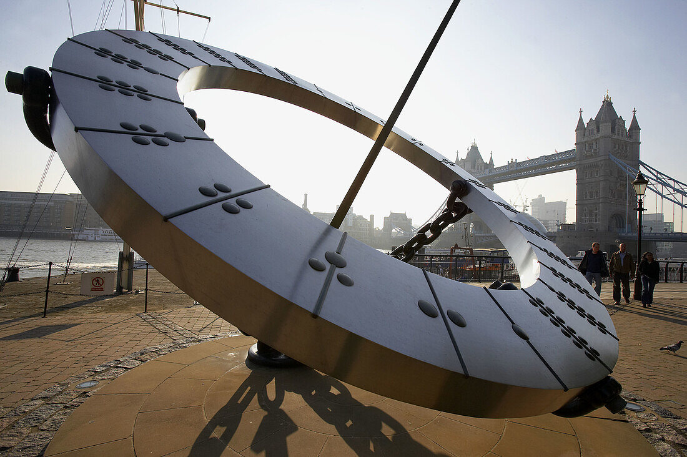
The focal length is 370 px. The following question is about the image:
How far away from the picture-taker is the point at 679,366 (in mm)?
4480

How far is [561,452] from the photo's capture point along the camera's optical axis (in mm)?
2205

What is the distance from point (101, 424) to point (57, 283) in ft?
47.1

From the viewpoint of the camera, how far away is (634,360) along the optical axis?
4625 mm

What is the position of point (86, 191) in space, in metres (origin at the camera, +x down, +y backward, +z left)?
(-0.14, -1.43, 0.99)

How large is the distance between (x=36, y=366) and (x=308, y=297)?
3962 mm

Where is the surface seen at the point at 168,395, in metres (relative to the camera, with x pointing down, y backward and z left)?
(1.22, -2.72, 1.28)

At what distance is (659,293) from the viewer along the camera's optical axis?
12086 millimetres

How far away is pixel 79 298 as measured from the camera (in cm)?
886

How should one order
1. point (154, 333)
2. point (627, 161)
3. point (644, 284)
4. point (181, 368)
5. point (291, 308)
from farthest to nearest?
point (627, 161), point (644, 284), point (154, 333), point (181, 368), point (291, 308)

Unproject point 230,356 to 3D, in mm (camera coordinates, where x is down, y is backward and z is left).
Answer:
(1237, -3582, 1087)

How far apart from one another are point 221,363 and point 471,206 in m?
2.70

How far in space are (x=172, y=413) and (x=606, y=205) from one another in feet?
188

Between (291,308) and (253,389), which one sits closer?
(291,308)

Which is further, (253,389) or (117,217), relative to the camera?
(253,389)

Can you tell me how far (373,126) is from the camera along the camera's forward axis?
3947 mm

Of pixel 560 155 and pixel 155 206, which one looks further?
pixel 560 155

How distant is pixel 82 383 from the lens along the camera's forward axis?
310 cm

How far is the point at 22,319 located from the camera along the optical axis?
5.89 m

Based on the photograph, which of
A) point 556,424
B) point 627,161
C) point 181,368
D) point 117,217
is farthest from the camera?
point 627,161

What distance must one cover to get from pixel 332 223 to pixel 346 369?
85 centimetres

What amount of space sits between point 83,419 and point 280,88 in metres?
2.95

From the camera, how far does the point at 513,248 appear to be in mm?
3068
